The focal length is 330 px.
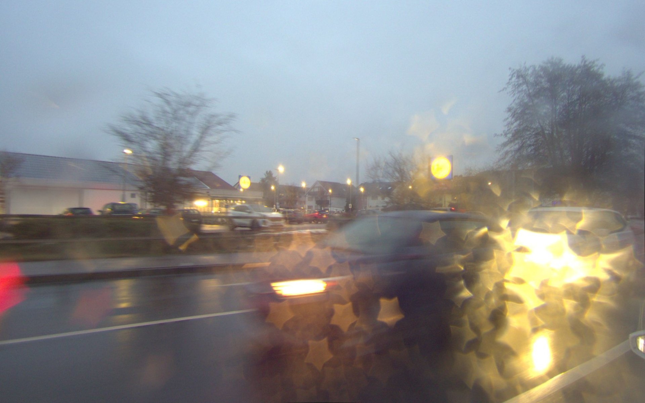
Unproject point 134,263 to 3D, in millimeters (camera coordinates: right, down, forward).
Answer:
(-4577, 1374, 7963)

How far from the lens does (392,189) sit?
25.2 m

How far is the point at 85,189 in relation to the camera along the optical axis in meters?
36.5

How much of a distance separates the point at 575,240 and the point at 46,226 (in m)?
17.8

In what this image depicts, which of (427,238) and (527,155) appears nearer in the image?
(427,238)

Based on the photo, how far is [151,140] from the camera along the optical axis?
15679 mm

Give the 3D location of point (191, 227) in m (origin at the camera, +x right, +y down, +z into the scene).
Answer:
(-6.59, 1.14, 16.37)

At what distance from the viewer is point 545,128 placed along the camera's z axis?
33.5 metres

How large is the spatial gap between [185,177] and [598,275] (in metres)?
14.6

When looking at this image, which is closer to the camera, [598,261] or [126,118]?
[598,261]

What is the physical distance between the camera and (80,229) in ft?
46.5

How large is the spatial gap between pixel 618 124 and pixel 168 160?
130 feet

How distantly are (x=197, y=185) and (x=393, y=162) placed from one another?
13155 millimetres

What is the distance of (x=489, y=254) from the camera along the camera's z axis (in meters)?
4.25

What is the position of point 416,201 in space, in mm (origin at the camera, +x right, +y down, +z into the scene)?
(6717, -156, 24316)

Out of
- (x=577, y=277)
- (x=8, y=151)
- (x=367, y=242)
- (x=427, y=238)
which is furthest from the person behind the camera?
(x=8, y=151)

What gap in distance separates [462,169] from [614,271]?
112 feet

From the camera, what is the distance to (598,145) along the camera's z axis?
30.5 metres

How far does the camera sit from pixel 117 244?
14.1 m

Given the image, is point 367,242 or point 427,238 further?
point 427,238

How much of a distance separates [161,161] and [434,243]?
1449cm

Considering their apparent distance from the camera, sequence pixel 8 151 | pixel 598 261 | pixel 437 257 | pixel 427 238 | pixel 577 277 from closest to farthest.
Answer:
pixel 437 257, pixel 427 238, pixel 577 277, pixel 598 261, pixel 8 151

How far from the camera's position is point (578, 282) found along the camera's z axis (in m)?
5.84
